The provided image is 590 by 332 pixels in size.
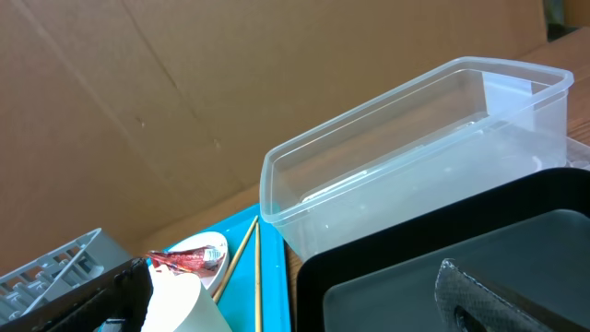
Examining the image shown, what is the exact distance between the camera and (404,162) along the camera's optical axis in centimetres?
27.5

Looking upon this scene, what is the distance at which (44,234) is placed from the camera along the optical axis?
69.0 centimetres

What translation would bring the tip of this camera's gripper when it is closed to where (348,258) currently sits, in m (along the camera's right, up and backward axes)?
(0.058, -0.062, -0.213)

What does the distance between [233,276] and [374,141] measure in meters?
0.284

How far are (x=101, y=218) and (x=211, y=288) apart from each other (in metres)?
0.440

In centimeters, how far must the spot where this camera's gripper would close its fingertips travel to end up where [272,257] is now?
32.6

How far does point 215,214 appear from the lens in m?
0.624

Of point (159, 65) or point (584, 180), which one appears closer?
point (584, 180)

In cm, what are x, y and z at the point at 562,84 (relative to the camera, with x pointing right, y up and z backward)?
(23.3, 6.9, -25.6)

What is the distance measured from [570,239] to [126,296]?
0.318 m

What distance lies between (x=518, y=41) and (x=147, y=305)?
732 millimetres

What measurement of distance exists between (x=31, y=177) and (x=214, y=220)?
0.401m

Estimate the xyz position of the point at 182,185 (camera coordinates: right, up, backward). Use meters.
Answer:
(-0.239, -0.046, -0.652)

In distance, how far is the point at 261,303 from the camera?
346 millimetres

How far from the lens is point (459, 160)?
278mm

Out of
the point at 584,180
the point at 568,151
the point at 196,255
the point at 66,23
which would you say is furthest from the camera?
the point at 66,23

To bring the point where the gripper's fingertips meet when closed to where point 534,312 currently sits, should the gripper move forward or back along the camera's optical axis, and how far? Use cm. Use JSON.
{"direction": "back", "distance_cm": 3.4}

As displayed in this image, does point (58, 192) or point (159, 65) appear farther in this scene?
point (58, 192)

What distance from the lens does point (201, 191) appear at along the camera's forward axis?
66.1cm

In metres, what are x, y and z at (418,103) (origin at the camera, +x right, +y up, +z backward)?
(0.183, 0.089, -0.436)

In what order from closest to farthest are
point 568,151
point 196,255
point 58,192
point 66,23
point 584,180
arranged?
point 584,180, point 568,151, point 196,255, point 66,23, point 58,192

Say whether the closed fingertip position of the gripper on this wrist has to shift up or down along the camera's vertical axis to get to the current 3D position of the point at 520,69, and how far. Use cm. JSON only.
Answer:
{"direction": "up", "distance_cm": 13.5}

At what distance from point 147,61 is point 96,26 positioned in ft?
0.310

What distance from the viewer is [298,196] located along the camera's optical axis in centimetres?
47.9

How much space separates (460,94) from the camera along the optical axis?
1.403ft

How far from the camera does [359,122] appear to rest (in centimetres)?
44.2

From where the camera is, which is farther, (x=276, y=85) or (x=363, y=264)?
(x=276, y=85)
